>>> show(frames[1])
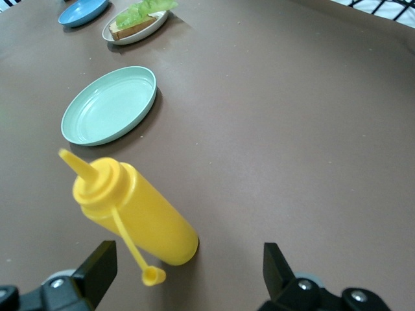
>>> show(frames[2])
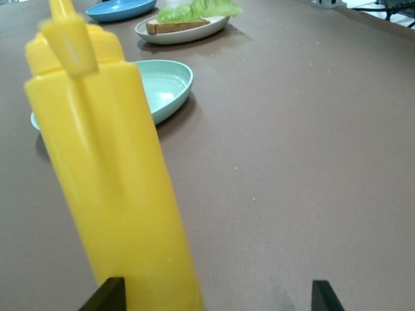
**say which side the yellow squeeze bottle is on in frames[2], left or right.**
left

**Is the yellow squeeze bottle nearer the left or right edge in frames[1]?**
left

